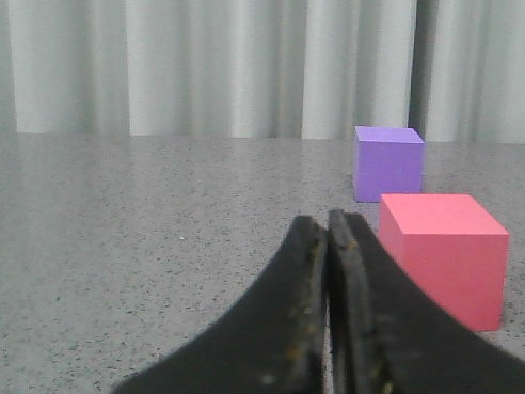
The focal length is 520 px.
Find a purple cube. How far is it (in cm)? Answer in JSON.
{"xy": [390, 153], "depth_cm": 48.3}
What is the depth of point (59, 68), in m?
0.69
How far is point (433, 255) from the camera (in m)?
0.29
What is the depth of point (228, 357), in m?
0.06
